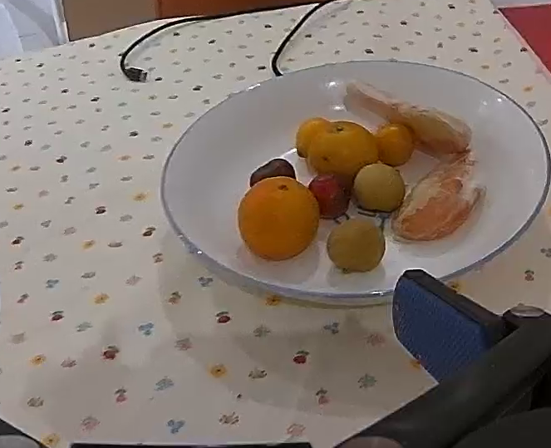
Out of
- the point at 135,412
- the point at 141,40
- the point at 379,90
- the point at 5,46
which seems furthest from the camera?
the point at 5,46

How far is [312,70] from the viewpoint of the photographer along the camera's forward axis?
0.39 m

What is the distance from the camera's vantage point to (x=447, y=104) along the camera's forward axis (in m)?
0.36

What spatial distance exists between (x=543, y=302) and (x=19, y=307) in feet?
0.87

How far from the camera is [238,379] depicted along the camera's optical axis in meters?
0.27

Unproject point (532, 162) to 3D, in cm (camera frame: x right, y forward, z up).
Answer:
(13.2, 29.9, 2.7)

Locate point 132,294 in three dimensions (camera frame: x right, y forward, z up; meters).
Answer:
(-0.071, 0.308, -0.037)

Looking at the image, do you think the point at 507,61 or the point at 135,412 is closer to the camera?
the point at 135,412

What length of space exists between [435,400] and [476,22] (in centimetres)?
49.8

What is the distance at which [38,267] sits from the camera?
33.7cm

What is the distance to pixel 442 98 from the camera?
0.36 m

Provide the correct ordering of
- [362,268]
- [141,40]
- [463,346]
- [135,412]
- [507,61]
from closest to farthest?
1. [463,346]
2. [135,412]
3. [362,268]
4. [507,61]
5. [141,40]

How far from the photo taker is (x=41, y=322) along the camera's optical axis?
0.30 meters

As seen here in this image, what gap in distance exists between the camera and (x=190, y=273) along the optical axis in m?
0.32

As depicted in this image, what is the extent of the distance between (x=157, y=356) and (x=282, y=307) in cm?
6.3

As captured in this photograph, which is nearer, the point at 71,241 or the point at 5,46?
the point at 71,241

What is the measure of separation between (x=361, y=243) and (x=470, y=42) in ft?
0.91

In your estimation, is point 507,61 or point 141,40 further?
point 141,40

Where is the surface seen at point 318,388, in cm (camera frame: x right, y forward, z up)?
(1.9, 25.7, -7.0)

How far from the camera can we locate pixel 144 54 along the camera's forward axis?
21.41 inches

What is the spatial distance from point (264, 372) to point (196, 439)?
1.67 inches

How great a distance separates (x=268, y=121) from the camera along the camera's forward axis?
381 millimetres
